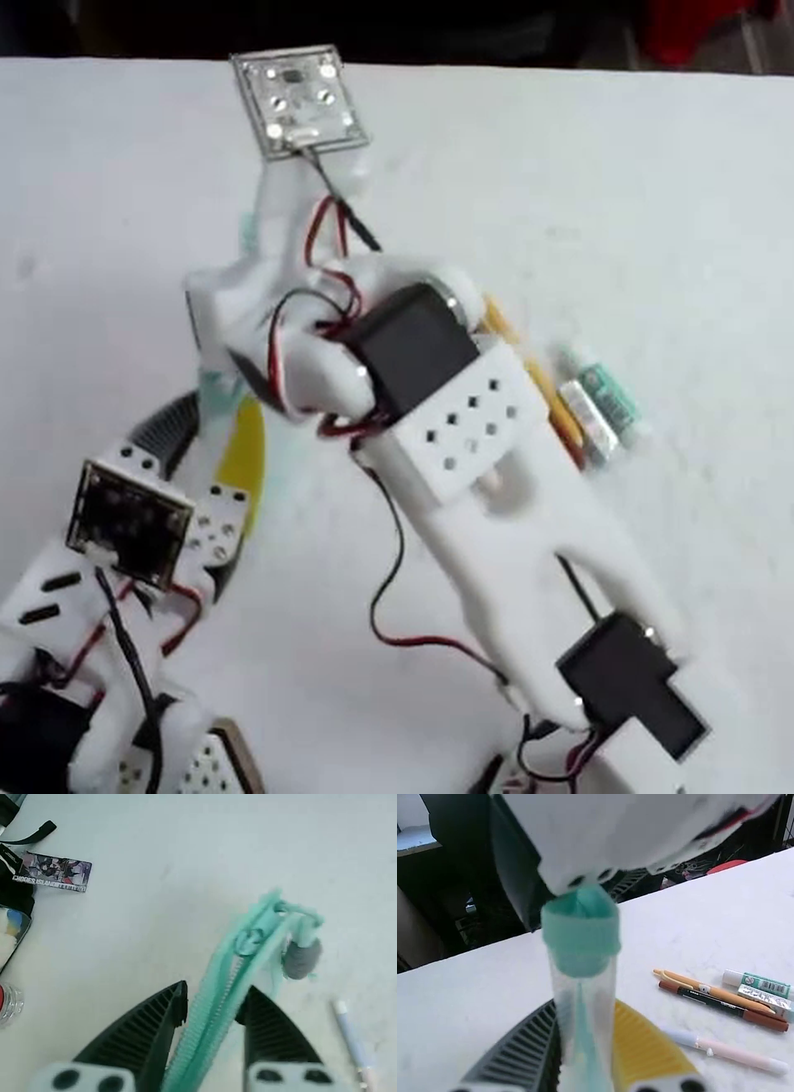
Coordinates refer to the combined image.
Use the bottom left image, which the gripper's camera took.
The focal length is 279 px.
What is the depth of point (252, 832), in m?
0.36
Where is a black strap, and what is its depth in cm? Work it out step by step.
Position in the image: (35, 835)
Endpoints: (11, 845), (56, 826)
Apparent span = √((56 - 11)² + (845 - 826)²) = 49 px
Actual span ≈ 8.6 cm
Depth = focal length × actual span / apparent span = 279 × 8.6 / 49 = 49.0 cm
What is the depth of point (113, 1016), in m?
0.34
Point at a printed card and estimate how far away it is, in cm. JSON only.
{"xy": [53, 871], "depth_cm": 41.8}
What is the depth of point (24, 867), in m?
0.42
